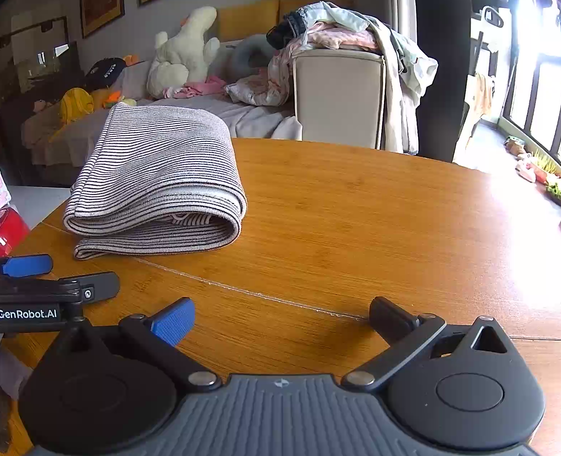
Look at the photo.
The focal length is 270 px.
Operator: Depth reading at the spot at pixel (x=175, y=101) in cm?
Robot: 109.0 centimeters.
Operator: Does the spot at pixel (x=155, y=148) appear closer to the camera than the spot at pixel (x=502, y=165) in this picture? Return a boolean.
Robot: True
Operator: does the spot at pixel (x=261, y=321) sit closer to the lens than the spot at pixel (x=89, y=235) does
Return a boolean.
Robot: True
Operator: How far is the spot at pixel (x=239, y=341) from me, looking through this camera in cm?
Robot: 14.0 centimeters.
